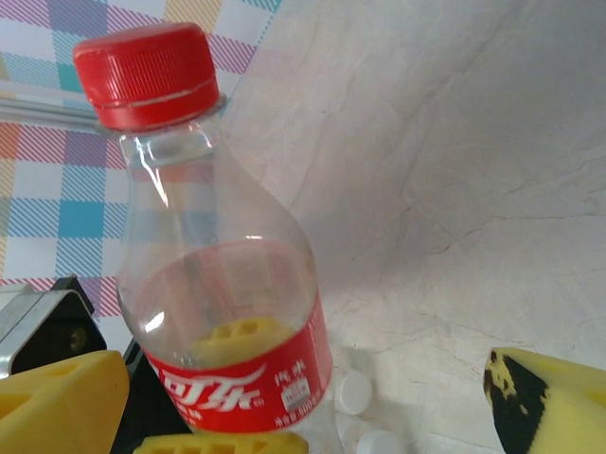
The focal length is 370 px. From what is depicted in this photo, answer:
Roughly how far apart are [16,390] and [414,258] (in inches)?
11.62

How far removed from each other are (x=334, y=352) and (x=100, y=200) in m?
0.69

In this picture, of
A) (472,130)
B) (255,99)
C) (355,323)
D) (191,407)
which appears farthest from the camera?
(255,99)

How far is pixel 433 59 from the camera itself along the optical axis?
12.15 inches

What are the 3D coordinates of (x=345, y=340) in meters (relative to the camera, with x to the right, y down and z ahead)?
(0.051, 0.124, 0.411)

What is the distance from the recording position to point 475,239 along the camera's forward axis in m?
0.27

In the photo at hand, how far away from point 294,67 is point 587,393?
0.55 meters

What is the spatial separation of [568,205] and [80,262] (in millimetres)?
862

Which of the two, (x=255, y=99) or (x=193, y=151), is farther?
(x=255, y=99)

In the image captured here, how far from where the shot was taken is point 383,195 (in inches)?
14.16

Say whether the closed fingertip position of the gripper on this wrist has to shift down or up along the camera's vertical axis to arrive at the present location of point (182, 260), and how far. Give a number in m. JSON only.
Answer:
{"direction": "up", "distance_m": 0.027}

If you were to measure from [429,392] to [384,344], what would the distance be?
0.06 meters

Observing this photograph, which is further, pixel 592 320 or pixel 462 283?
pixel 462 283

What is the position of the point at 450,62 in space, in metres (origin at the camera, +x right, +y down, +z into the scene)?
(0.120, -0.131, 0.292)

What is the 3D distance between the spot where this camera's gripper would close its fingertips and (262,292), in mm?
24

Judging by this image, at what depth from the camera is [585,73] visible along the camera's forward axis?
0.21 meters

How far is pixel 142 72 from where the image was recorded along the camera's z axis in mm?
79

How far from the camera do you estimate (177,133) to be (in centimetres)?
8.8

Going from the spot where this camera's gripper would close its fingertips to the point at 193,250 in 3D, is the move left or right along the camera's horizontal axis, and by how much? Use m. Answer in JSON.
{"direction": "left", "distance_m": 0.029}

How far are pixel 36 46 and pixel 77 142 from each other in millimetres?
232

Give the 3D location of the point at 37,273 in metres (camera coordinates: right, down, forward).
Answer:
(-0.537, 0.094, 0.757)

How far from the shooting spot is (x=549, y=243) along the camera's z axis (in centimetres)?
22.3

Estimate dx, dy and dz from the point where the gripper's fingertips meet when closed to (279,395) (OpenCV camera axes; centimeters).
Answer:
(-0.8, 2.0, 2.9)

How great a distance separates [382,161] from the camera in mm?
364

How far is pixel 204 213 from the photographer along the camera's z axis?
9.5cm

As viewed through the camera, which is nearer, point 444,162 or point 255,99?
point 444,162

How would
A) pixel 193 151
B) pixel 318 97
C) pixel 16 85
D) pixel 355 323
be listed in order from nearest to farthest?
1. pixel 193 151
2. pixel 355 323
3. pixel 318 97
4. pixel 16 85
